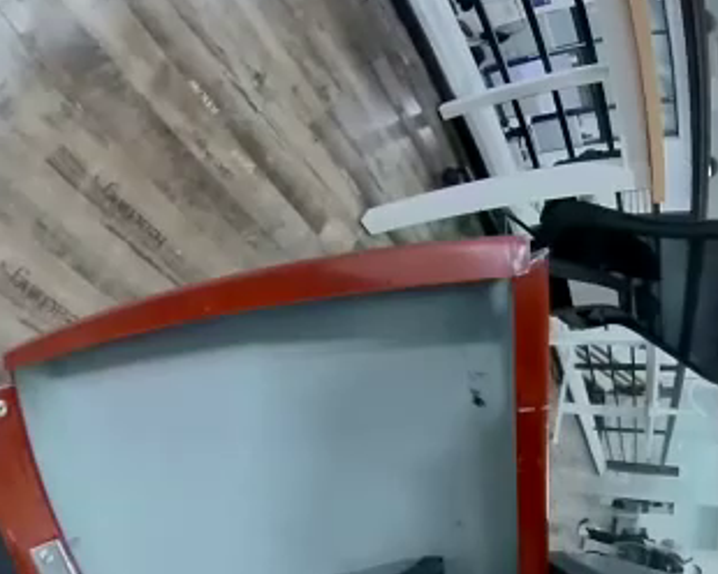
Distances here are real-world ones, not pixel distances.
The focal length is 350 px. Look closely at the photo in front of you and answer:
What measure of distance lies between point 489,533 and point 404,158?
1.252m

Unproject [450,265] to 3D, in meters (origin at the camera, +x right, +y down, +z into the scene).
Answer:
(0.020, -0.005, 0.077)

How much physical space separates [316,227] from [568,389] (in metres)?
2.581

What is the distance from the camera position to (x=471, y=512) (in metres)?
0.073

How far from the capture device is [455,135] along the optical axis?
4.857ft

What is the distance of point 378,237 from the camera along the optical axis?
1.080 metres

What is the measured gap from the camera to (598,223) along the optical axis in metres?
0.815

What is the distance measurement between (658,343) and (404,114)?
1.134 metres

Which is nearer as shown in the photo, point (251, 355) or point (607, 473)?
point (251, 355)

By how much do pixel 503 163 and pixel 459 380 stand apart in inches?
70.59

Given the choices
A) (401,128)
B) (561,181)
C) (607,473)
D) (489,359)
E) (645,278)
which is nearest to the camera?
(489,359)

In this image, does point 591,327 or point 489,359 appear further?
point 591,327

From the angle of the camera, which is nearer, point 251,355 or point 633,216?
point 251,355

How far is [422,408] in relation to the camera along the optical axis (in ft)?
0.270

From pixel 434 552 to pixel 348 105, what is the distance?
1.137 m

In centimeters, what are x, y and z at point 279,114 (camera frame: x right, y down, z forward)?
(-20.3, -41.1, 87.6)

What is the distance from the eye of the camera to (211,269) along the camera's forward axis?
72.8cm

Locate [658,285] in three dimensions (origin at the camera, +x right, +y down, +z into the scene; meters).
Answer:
(0.764, -0.050, 0.706)

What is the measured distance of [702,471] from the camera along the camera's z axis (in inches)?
113.56

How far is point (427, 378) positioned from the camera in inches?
3.27

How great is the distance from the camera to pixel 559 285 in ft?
3.123

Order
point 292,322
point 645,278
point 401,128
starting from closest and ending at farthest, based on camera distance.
1. point 292,322
2. point 645,278
3. point 401,128

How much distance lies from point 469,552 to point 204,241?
75.0cm
